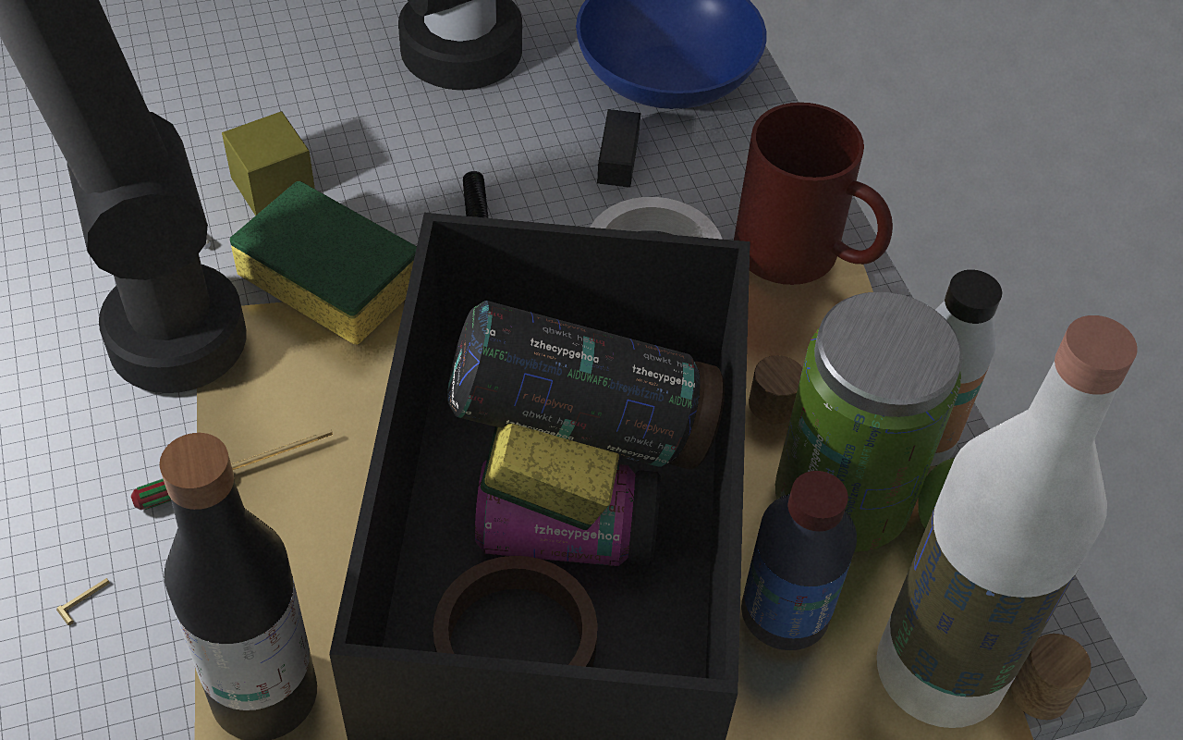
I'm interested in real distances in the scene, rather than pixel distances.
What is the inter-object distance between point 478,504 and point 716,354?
212 mm

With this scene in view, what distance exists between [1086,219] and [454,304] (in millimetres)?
1530

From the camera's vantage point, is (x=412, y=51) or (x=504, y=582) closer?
(x=504, y=582)

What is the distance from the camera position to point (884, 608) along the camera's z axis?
890mm

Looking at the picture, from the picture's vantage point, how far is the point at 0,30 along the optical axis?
75.1 centimetres

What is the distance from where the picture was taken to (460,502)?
3.021 ft

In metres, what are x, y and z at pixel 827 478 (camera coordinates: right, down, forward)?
(0.126, 0.058, 0.794)

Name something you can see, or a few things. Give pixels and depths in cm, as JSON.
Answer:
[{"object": "bottle", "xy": [799, 563], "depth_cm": 80.0}]

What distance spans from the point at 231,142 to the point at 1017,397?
129.7 cm

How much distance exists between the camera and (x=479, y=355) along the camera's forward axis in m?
0.81

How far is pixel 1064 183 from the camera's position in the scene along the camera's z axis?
2.28 meters

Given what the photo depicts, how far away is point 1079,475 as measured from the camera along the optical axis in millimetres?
678

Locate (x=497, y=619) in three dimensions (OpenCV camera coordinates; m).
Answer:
(-0.055, 0.146, 0.872)

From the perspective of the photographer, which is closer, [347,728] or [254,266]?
[347,728]

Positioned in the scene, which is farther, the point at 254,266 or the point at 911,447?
the point at 254,266

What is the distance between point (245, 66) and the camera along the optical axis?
1.17m

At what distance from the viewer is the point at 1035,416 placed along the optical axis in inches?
26.28

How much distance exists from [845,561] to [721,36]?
0.54 metres
